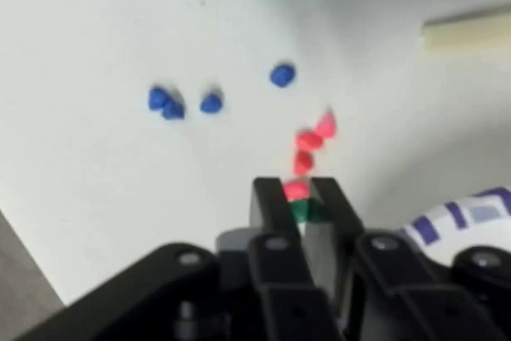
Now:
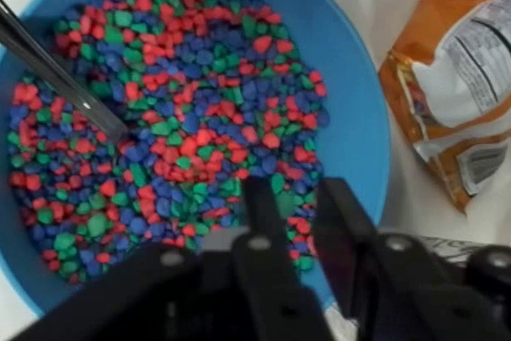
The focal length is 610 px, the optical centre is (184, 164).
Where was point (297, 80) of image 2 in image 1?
out of view
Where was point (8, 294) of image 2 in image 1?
out of view
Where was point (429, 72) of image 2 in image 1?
out of view
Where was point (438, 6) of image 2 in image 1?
out of view
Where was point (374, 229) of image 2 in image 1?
on the gripper
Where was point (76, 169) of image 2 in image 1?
out of view
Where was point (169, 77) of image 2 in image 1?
out of view
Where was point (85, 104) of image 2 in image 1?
out of view
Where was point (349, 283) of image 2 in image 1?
on the gripper
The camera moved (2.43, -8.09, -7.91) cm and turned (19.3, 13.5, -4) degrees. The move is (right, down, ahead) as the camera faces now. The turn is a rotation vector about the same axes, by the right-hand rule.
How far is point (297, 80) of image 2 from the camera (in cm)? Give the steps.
Match in image 1: out of view, so can't triangulate
Depth: about 29.0 cm
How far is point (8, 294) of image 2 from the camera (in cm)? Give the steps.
Match in image 1: out of view, so can't triangulate
Depth: about 29.1 cm
